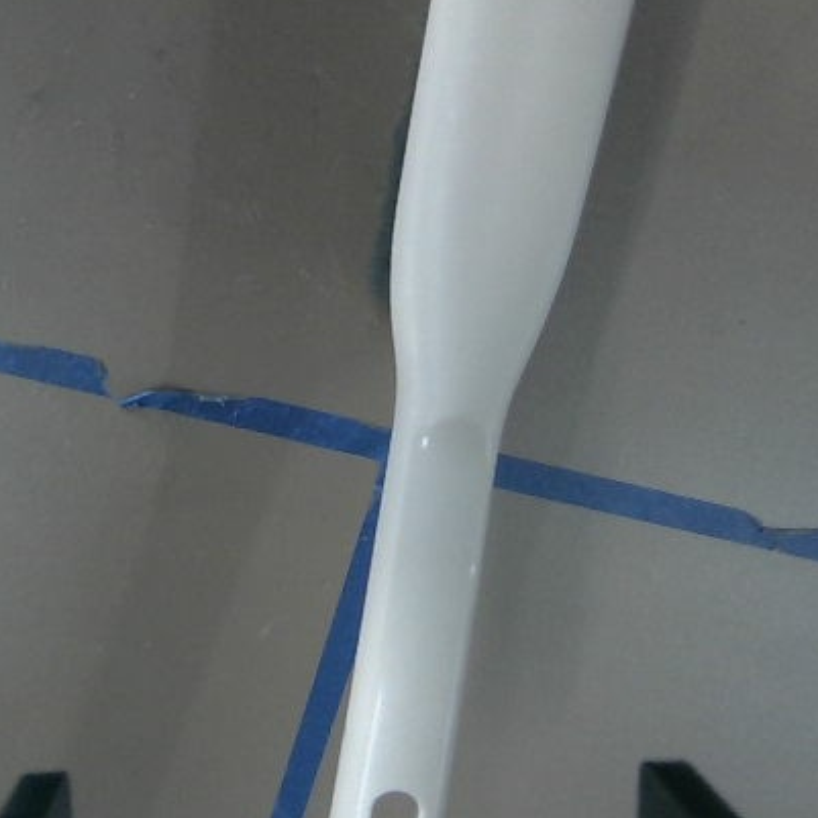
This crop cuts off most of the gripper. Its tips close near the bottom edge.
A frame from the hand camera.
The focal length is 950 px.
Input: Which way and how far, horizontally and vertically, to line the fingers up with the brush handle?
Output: Shift it 1.4 inches to the right and 5.3 inches up.
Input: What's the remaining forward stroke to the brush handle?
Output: 1.4 inches or so.
